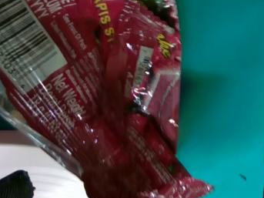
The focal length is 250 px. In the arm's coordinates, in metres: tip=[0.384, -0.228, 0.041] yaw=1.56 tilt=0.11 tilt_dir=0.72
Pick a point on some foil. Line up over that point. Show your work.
Foil: at (109, 103)
Spot straight below the gripper: (145, 176)
Offset right in the picture ≈ -0.012 m
Offset up in the picture ≈ 0.027 m
Picture right, in the arm's axes = (cos(yaw), sin(yaw)) = (cos(1.56), sin(1.56)) = (0.011, 1.000)
Picture up, in the arm's axes = (-sin(yaw), cos(yaw)) = (-1.000, 0.011)
Move = offset right × picture right + offset up × picture up = -0.012 × (0.011, 1.000) + 0.027 × (-1.000, 0.011) = (-0.027, -0.012) m
Target = tip + move = (0.384, -0.228) + (-0.027, -0.012) = (0.357, -0.240) m
Distance to move = √((-0.027)² + (-0.012)²) = 0.030 m
Lined up already (within 0.02 m)? 0.030 ≥ 0.02, so no
